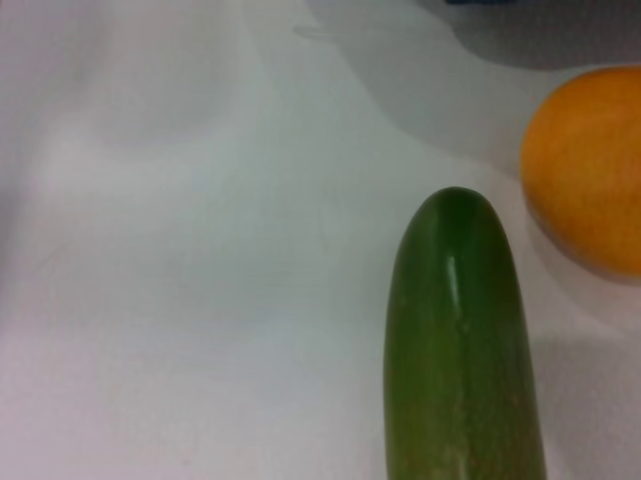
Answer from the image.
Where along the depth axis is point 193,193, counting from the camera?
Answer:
25.3 centimeters
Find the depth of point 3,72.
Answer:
27.1 centimeters
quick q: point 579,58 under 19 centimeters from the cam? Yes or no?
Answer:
No
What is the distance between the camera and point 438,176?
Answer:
25.6 centimeters
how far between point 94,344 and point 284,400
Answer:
7.6 centimeters
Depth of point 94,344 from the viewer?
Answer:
23.3 centimeters
